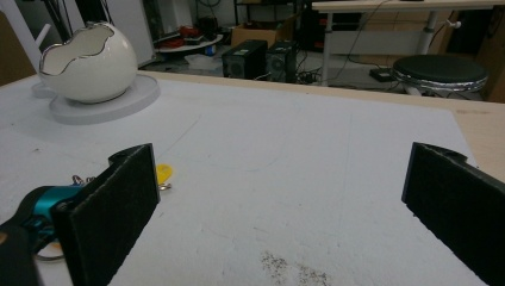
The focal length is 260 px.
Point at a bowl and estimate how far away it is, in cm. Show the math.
Pixel: (88, 66)
Edge pixels: (49, 87), (131, 46)
Apparent span = sqrt((131 - 49)^2 + (87 - 46)^2) = 92 px
Real span: about 12.8 cm
Distance = focal length * real span / apparent span = 260 * 12.8 / 92 = 36.2 cm
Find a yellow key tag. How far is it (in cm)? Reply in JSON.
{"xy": [163, 169], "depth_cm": 27.3}
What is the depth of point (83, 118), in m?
0.370
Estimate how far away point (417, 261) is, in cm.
17.8
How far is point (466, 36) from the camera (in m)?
2.028
